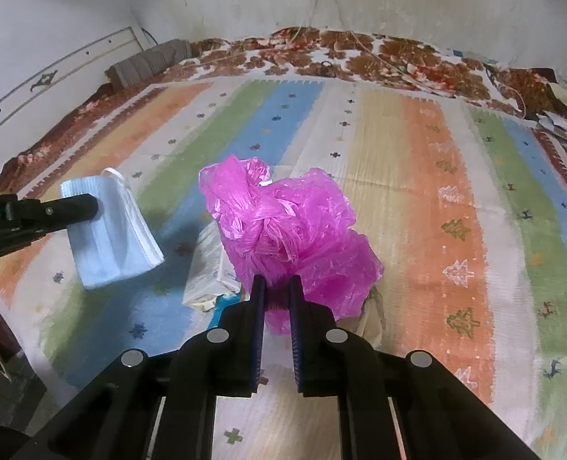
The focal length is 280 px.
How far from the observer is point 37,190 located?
472mm

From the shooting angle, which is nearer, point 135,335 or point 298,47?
point 135,335

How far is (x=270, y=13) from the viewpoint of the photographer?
2.878ft

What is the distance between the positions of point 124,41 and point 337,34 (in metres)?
1.027

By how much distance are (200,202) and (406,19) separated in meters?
0.992

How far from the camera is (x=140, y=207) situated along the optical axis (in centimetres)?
39.5

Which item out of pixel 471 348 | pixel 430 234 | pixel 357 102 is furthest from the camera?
pixel 357 102

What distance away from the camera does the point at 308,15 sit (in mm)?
844

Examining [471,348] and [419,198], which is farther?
[419,198]

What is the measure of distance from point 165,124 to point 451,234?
2.081 feet

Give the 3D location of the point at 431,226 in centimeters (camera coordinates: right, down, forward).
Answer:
(19.4, -0.3, 32.7)

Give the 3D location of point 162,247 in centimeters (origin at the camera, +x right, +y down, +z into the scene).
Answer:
(-15.8, 2.4, 33.8)

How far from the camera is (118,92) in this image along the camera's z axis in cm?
84.0

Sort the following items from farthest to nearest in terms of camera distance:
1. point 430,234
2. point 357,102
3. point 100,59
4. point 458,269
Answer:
point 100,59
point 357,102
point 430,234
point 458,269

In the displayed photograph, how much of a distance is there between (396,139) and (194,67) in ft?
2.722

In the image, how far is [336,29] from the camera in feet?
2.793

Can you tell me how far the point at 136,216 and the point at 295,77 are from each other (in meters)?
0.693

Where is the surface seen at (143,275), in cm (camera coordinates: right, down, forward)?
(-17.2, 5.8, 30.9)

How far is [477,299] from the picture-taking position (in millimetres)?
251

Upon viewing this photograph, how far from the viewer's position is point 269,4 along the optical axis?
2.776 feet

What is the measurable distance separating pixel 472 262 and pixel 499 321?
85 millimetres

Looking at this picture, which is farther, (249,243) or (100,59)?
(100,59)

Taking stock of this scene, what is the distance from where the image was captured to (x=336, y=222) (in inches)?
5.27
